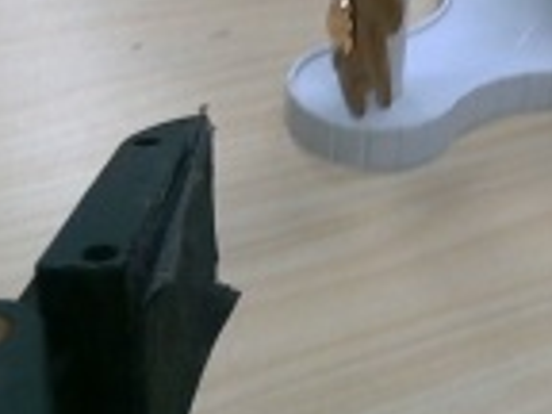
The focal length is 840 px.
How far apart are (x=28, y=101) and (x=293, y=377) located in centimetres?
15.2

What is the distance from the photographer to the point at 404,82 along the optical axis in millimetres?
278

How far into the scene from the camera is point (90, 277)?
72mm

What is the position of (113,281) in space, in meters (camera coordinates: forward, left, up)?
(0.072, 0.013, -0.006)

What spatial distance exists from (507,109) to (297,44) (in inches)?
3.52

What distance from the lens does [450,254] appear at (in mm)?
232

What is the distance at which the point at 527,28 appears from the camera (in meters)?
0.31

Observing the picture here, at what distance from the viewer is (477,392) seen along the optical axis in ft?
0.64

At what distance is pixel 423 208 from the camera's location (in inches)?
9.75

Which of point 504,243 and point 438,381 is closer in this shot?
point 438,381

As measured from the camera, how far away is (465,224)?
0.24 metres

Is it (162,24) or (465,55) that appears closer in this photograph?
(465,55)

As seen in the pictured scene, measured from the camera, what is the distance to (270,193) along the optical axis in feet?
0.83

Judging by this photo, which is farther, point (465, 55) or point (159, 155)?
point (465, 55)

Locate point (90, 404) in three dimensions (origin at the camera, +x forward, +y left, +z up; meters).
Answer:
(0.076, 0.016, -0.017)

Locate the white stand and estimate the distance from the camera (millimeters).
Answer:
(530, 55), 290 millimeters

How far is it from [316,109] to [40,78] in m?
0.11

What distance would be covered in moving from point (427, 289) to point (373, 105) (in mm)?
70

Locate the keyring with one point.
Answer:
[369, 5]
